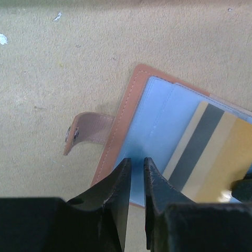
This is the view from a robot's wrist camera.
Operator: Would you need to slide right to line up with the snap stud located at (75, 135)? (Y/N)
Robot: N
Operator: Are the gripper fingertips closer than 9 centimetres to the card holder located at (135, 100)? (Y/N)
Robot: Y
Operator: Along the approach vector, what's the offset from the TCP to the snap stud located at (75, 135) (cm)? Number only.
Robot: 1.3
